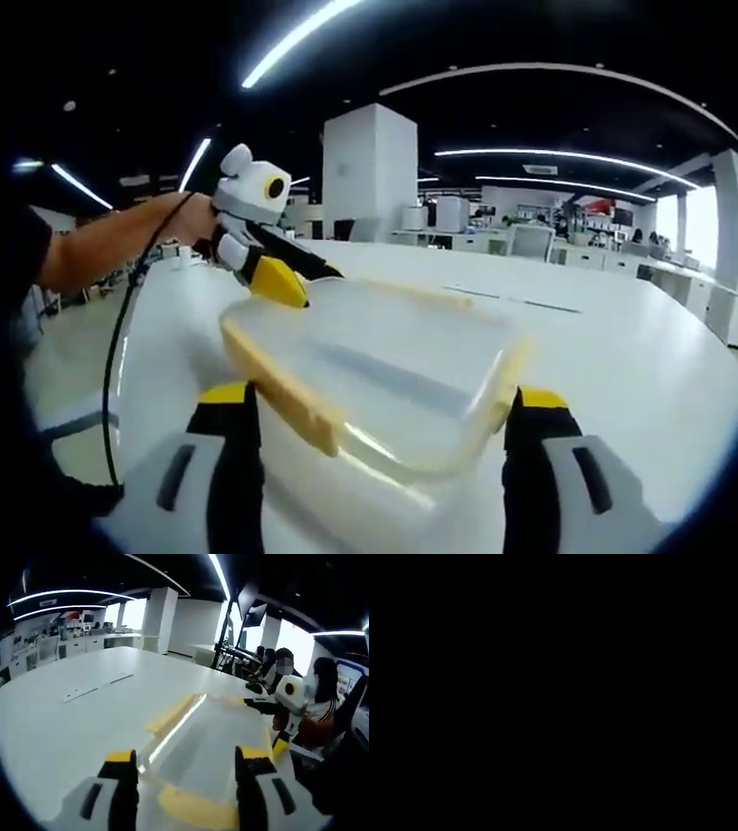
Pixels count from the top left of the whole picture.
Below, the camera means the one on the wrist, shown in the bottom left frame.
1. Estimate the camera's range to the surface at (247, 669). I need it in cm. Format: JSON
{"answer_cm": 204.1}
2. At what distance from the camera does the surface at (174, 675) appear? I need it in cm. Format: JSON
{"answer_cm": 54.0}
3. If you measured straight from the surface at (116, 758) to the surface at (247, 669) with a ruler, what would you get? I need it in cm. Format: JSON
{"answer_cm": 234.6}
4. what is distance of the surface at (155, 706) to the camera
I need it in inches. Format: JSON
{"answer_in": 12.2}
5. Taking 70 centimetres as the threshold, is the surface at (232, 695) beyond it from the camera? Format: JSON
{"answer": false}
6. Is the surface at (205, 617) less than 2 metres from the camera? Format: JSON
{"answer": false}
